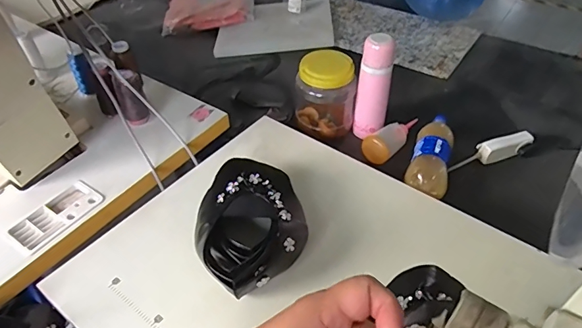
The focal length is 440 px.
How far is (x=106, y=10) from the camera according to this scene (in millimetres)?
1459

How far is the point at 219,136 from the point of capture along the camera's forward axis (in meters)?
0.939

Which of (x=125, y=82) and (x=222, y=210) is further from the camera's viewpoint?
(x=125, y=82)

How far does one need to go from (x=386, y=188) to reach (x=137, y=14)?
3.784ft

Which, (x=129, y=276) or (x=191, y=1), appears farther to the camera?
(x=191, y=1)

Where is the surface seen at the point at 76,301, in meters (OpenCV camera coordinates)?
(-0.319, 0.204, 0.652)

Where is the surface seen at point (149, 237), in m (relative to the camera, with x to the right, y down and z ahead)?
(-0.233, 0.121, 0.721)

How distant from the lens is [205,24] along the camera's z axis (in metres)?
1.338

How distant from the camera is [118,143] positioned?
2.809ft

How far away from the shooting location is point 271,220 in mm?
681

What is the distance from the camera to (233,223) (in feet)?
2.221

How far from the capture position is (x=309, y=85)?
92.9 cm

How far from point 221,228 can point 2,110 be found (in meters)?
0.392

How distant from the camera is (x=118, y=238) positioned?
0.721 metres

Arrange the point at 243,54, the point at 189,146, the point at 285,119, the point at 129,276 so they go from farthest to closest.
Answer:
the point at 243,54 > the point at 285,119 > the point at 189,146 > the point at 129,276

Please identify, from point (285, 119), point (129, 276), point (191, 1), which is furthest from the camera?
point (191, 1)

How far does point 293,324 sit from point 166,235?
0.526 metres

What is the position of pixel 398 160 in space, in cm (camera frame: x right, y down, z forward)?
(22.3, -0.7, 90.8)

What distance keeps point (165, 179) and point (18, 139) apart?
0.254 metres

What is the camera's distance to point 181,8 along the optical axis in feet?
4.638

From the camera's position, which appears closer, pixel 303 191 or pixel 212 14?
pixel 303 191

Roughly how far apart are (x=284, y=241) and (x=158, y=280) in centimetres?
21.3

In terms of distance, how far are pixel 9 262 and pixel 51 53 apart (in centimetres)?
71.2
